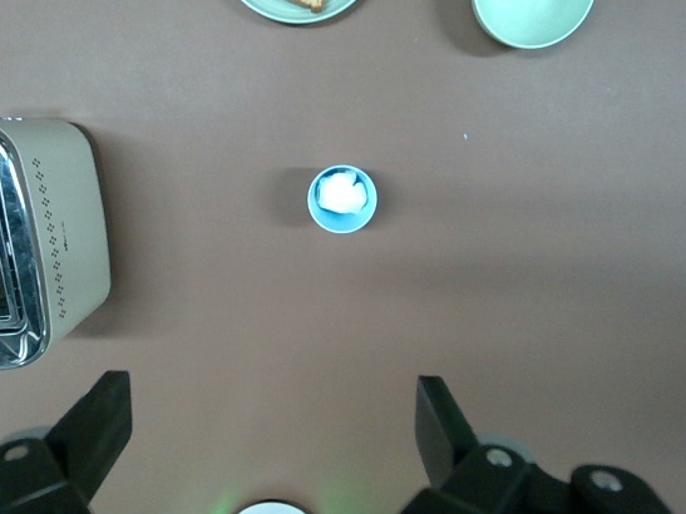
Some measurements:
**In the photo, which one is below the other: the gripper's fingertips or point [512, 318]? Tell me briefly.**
In the photo, the gripper's fingertips are below point [512, 318].

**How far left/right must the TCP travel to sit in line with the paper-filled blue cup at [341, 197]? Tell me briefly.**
5.3 centimeters to the right or so.

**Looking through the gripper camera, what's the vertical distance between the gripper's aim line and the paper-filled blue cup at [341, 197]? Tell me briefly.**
5.1 centimeters up in the wrist view.

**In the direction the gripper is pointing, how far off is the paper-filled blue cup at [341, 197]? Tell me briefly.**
About 41.6 centimeters along the axis.

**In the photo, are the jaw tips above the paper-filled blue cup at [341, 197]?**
No.

